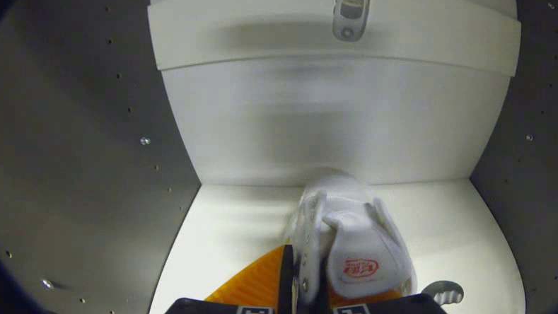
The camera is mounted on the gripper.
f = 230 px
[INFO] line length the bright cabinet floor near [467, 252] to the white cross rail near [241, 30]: 12.1 in
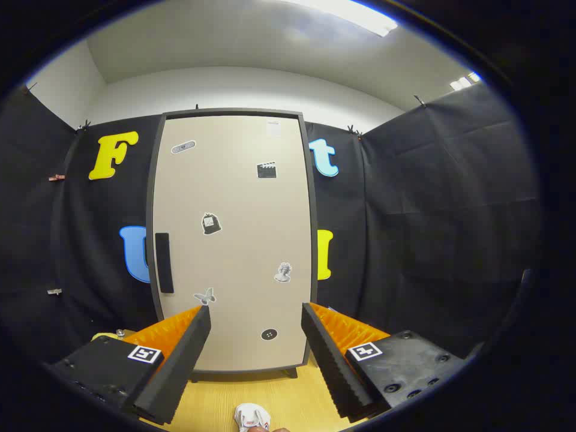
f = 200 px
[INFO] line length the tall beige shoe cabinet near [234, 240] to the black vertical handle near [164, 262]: 6.0 in
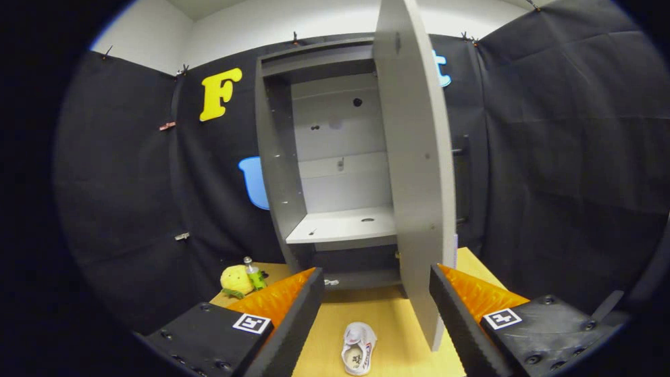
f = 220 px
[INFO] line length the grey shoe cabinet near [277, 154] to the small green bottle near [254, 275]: 20.4 in
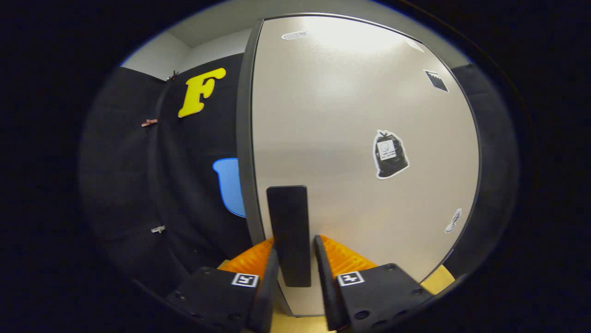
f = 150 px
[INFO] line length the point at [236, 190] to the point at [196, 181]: 9.6 in
